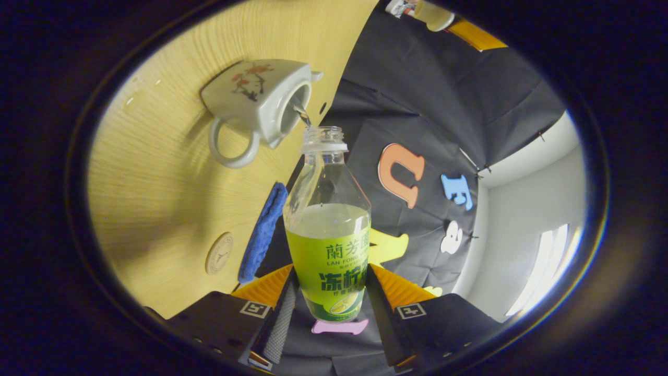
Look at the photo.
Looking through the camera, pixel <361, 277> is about eleven centimetres away.
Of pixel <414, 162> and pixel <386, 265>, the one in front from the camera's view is pixel <386, 265>.
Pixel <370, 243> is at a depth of seventy-three centimetres.
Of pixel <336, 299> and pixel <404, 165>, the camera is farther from pixel <404, 165>.
